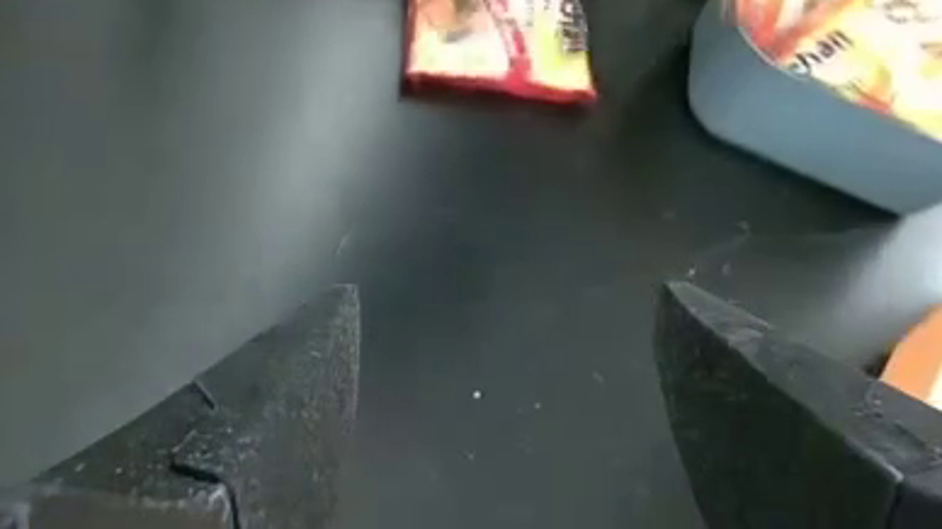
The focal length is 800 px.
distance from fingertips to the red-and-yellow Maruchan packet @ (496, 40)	37 centimeters.
